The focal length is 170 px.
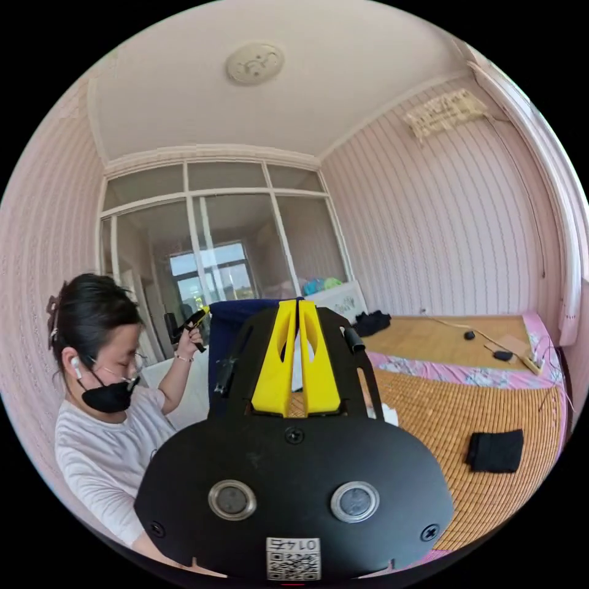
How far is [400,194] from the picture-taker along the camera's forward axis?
138.7 centimetres

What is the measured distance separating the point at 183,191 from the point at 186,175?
212mm

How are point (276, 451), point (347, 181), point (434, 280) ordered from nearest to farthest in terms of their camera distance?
point (276, 451) → point (434, 280) → point (347, 181)

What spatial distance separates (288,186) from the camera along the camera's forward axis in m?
1.919

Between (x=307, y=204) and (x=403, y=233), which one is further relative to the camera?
(x=307, y=204)

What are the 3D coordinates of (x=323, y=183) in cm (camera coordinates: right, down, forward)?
(38.9, -169.7, 213.0)

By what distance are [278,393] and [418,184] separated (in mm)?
2020

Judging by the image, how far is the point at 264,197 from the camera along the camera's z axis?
1.802 meters

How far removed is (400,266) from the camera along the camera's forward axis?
1.701 meters

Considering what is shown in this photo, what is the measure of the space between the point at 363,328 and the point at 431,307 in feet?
2.593

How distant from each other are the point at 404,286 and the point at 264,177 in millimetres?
2092

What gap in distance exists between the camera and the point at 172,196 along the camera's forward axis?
4.076 ft

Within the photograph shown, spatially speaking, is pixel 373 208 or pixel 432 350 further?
pixel 373 208

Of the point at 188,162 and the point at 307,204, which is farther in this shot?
the point at 307,204

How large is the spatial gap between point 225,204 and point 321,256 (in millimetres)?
1341

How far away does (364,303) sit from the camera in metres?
2.177

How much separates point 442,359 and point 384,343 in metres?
0.528

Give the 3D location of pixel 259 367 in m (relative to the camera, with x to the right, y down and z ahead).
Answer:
(-0.016, 0.029, 0.071)

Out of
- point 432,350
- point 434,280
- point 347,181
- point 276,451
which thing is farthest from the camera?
point 347,181

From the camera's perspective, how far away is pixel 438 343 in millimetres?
1019

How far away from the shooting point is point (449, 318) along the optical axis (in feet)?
4.109

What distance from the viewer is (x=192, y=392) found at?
1.251 metres

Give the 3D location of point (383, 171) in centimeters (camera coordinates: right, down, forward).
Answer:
(96.1, -141.5, 142.3)
